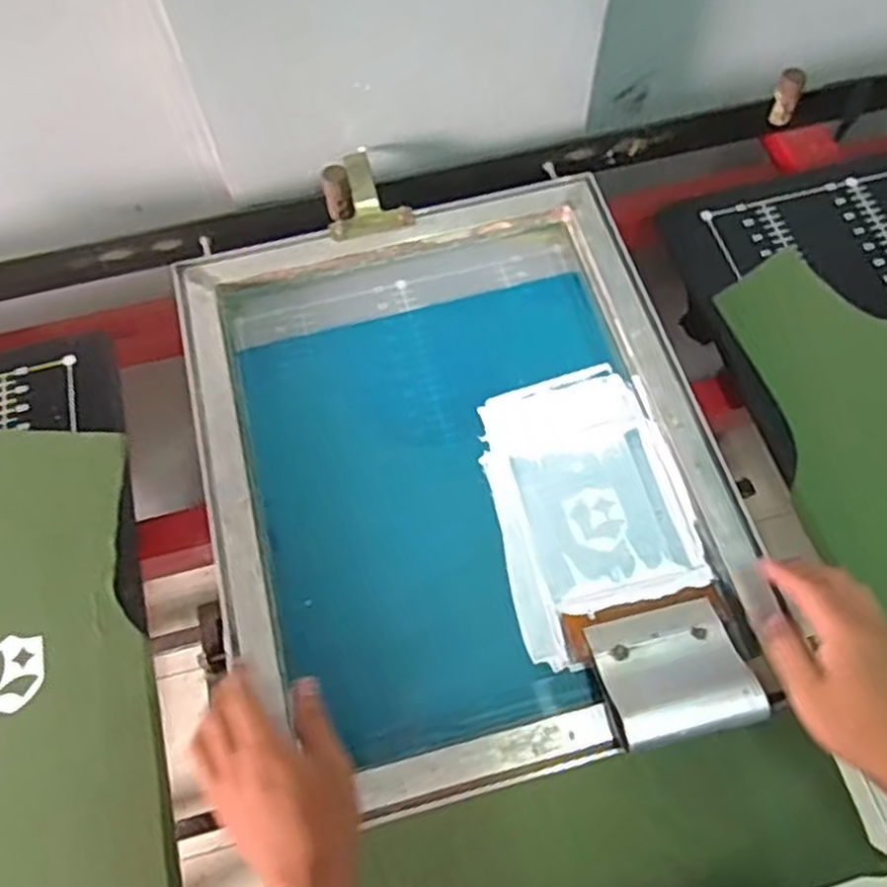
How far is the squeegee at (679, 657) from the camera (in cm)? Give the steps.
Edges: (566, 644), (727, 608)
Actual size ≈ 12.0 cm
Size in pixels = √((727 − 566)² + (644 − 608)²) = 165 px
Focal length ≈ 780 px
Distance = focal length × actual size ÷ size in pixels = 780 × 12.0 ÷ 165 = 56.7 cm
